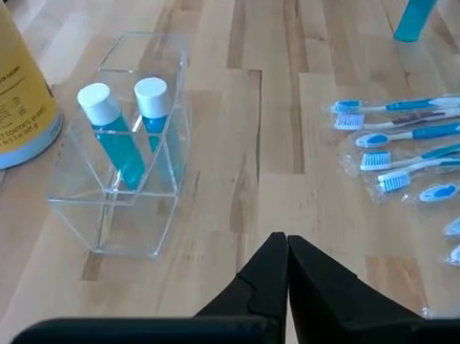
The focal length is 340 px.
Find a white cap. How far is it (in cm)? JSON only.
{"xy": [151, 92], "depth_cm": 23.6}
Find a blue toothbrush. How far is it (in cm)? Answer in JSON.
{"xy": [373, 140], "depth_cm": 33.5}
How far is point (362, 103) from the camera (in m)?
0.383
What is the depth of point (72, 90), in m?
0.371
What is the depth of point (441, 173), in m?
0.326
